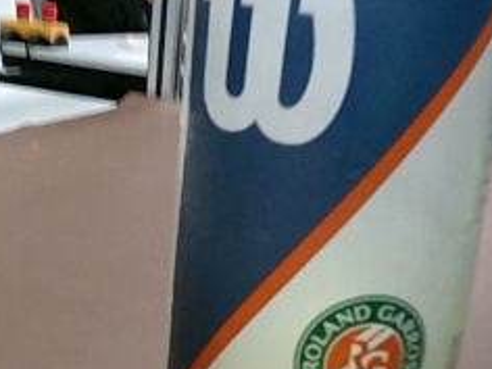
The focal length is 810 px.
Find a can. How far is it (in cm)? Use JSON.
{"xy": [349, 9], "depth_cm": 14.6}
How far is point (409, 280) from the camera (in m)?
0.166
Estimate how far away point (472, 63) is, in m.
0.158
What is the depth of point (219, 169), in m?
0.162
